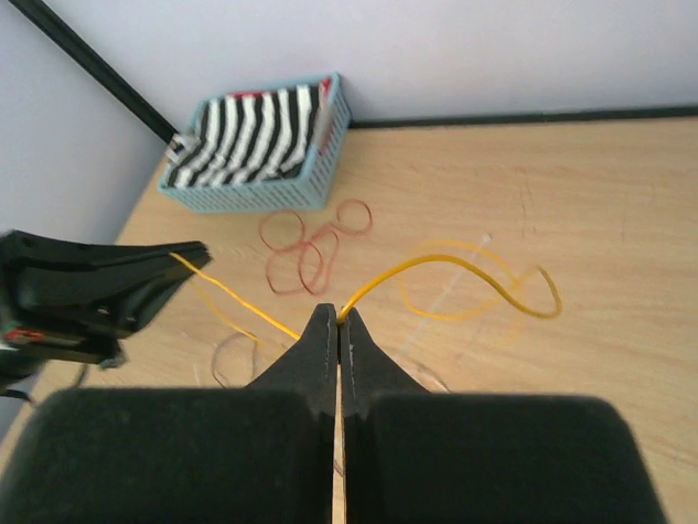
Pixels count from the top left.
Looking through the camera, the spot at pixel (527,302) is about 19 inches away.
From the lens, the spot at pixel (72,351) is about 11 inches away.
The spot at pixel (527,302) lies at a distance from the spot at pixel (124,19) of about 29 inches.
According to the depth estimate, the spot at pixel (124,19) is 27 inches from the camera.
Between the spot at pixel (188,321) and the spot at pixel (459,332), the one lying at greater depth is the spot at pixel (188,321).
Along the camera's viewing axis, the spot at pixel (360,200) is 25 inches out.
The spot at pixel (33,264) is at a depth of 10 inches.
